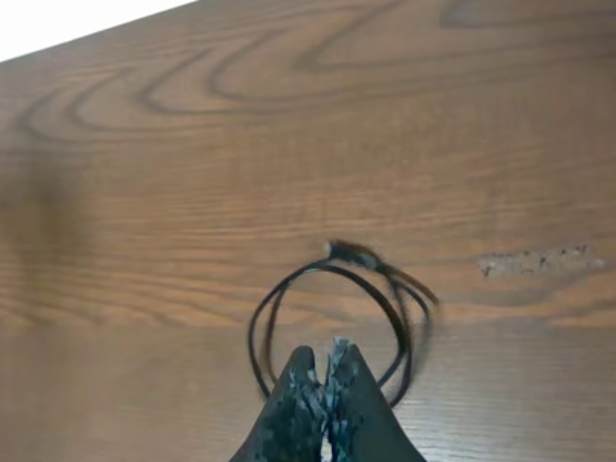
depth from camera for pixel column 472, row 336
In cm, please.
Around 37.1 cm.

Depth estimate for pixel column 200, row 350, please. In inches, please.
Around 18.3 in.

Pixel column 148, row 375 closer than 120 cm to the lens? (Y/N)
Y

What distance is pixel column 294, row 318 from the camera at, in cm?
Estimated at 43.2 cm.

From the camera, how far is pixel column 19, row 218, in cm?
Close to 60.1 cm.

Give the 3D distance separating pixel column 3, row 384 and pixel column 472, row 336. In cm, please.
They're about 50.8 cm apart.

